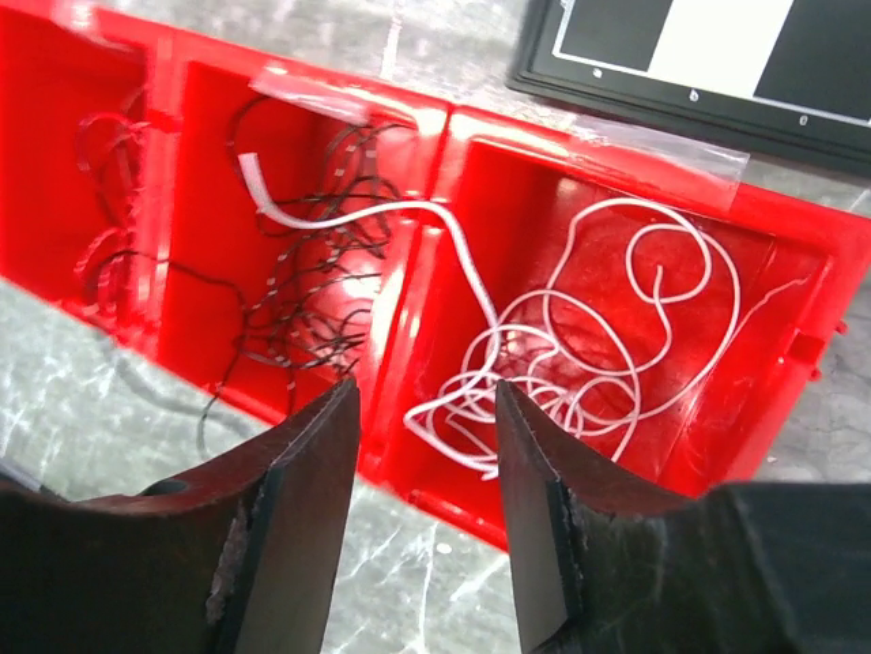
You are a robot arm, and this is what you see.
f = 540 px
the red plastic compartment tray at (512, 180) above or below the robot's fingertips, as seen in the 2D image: Above.
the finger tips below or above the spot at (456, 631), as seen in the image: Above.
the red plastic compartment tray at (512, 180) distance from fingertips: 0.09 m.
